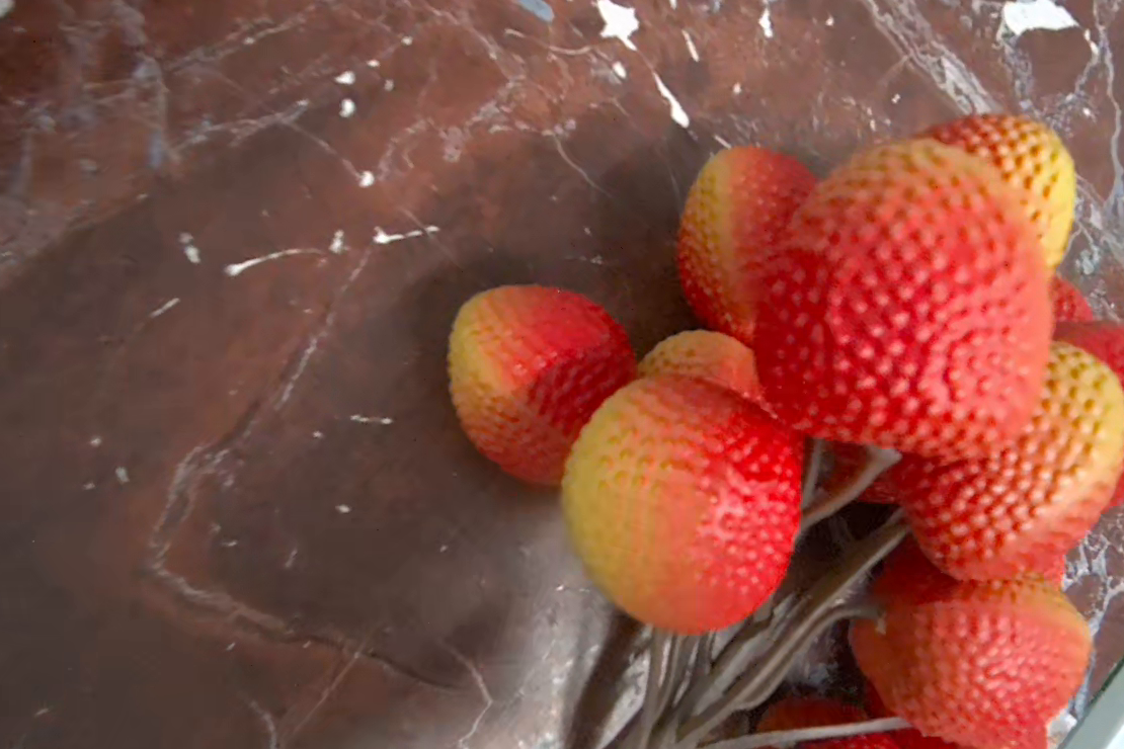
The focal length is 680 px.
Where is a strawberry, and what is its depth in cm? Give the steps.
Location: (679, 482)
Endpoints: (567, 466), (794, 541)
Size in the image = sqrt((794 - 567)^2 + (541 - 466)^2) = 239 px
Real size ≈ 3.6 cm
Depth = focal length * real size / size in the image = 680 * 3.6 / 239 = 10.2 cm
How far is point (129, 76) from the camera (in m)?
0.137
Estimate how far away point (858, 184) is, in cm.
8.6
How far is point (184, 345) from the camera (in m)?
0.138
